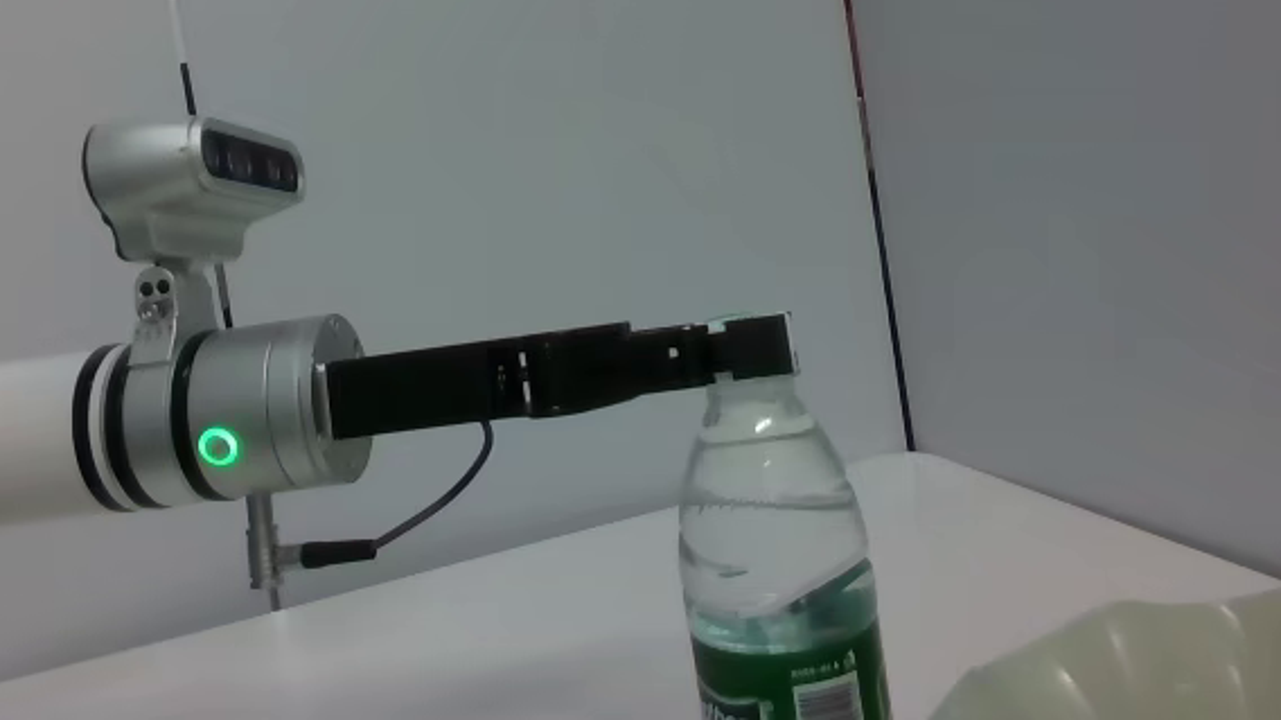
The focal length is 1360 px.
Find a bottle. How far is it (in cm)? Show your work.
Pixel: (776, 578)
Edge pixels: (682, 565), (864, 543)
Apparent size = sqrt((864 - 682)^2 + (565 - 543)^2) = 183 px
Physical size: about 5.6 cm
Distance from the camera = focal length * physical size / apparent size = 1360 * 5.6 / 183 = 41.6 cm
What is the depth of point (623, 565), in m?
0.75
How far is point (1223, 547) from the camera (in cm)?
64.3
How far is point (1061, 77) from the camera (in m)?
0.70
